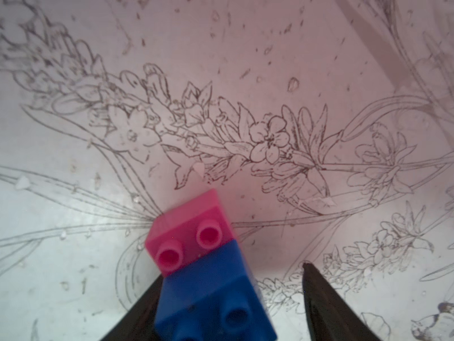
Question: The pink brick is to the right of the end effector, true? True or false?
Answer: False.

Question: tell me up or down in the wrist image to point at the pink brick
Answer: Up.

